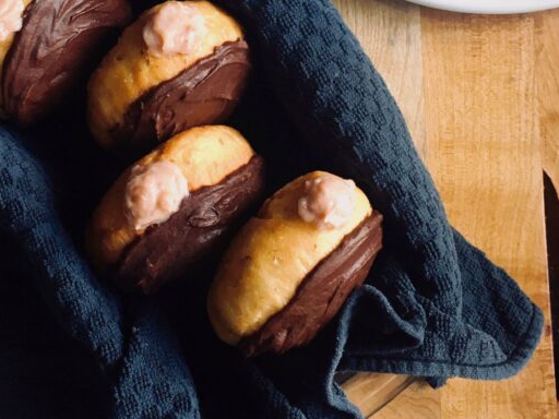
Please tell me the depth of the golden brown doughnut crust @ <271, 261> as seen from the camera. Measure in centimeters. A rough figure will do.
52 cm.
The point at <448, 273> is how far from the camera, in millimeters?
549 mm.
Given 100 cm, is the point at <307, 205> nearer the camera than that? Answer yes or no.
Yes.
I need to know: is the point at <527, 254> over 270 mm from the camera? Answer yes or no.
Yes.
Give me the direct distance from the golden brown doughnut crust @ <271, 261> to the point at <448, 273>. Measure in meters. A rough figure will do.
0.07 m.
